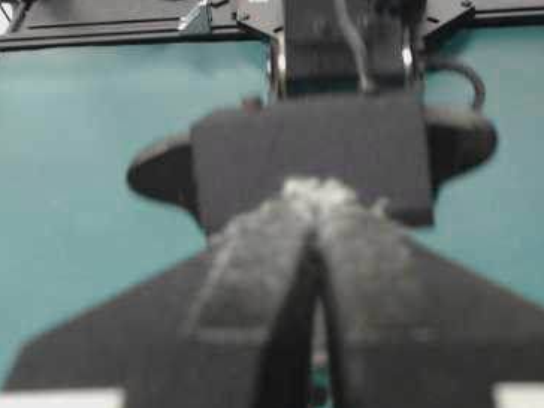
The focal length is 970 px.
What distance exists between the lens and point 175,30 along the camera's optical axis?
0.747 meters

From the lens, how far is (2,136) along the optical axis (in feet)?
2.228

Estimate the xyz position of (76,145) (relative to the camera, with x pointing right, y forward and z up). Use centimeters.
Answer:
(-13.0, 65.9, 3.9)

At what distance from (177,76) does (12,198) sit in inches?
6.39

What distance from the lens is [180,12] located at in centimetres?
76.9

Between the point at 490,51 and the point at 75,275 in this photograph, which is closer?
the point at 75,275

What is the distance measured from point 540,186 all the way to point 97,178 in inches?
10.81

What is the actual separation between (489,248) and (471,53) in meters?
0.223

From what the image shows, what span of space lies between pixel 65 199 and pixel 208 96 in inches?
5.39

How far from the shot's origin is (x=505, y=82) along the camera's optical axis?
662 millimetres

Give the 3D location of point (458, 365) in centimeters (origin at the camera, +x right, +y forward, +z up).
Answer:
(1.6, 8.2, -1.4)

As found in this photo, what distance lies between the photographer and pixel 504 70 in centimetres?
67.3

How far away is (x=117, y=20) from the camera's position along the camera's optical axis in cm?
77.4

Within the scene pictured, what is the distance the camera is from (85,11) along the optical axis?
794 millimetres

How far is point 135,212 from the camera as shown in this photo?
0.589 metres

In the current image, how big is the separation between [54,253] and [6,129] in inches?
6.15

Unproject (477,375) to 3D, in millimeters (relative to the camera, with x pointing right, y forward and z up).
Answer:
(17, 81, -14)

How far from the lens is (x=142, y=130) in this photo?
0.664 m

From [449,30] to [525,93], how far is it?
8.8 centimetres
